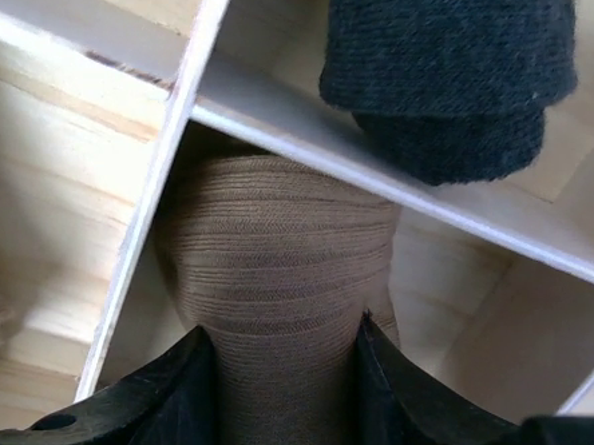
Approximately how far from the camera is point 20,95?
125 mm

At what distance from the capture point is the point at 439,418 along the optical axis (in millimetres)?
74

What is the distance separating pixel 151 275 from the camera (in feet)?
0.495

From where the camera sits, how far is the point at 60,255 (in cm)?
14.4

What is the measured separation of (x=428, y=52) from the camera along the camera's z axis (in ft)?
0.251

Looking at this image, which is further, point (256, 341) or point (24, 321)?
point (24, 321)

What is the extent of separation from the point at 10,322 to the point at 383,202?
114 millimetres

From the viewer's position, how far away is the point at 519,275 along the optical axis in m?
0.155

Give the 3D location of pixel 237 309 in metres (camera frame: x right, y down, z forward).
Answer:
(-0.012, 0.018, 0.110)

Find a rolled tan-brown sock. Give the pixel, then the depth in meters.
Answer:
(284, 341), 0.110 meters

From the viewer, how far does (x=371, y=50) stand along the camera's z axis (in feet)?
0.267

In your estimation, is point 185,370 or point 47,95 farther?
point 47,95

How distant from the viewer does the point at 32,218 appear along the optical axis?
0.138 m

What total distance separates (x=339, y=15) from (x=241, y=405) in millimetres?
81

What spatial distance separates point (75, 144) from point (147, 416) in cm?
7.9

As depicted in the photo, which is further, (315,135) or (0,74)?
(0,74)

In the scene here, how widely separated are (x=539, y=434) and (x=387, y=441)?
0.122 feet

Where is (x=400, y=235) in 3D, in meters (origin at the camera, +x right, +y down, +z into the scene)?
(0.030, 0.004, 0.152)
